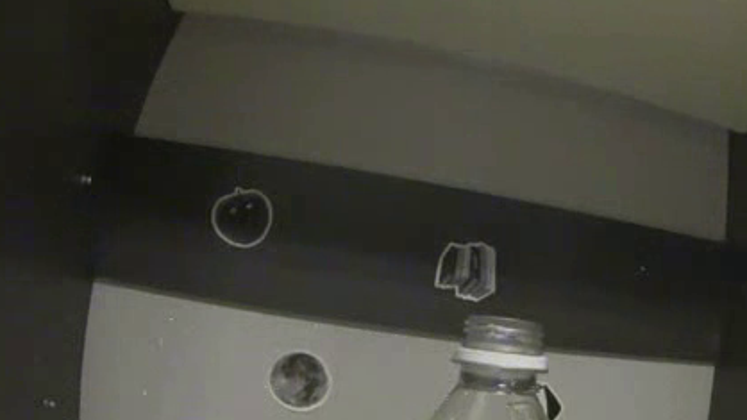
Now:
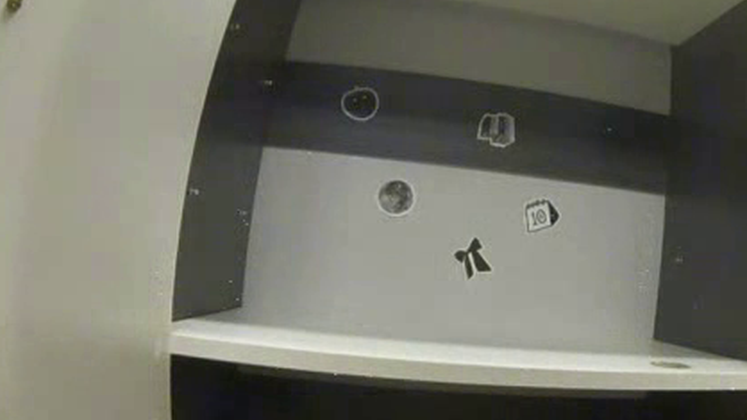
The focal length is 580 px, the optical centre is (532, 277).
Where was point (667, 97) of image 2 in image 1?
[722, 215]
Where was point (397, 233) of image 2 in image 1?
out of view
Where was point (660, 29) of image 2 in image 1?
[725, 106]
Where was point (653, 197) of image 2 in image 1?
[697, 372]
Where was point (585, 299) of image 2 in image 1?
out of view
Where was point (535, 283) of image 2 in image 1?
out of view
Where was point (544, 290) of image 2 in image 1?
out of view
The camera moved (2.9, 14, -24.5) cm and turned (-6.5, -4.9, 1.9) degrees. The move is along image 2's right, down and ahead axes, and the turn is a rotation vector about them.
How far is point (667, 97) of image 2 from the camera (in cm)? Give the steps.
In image 1: (722, 215)
Lens distortion: too large to triangulate
Depth ≈ 68.9 cm
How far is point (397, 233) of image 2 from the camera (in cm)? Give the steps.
In image 1: out of view, so can't triangulate
Depth ≈ 61.9 cm
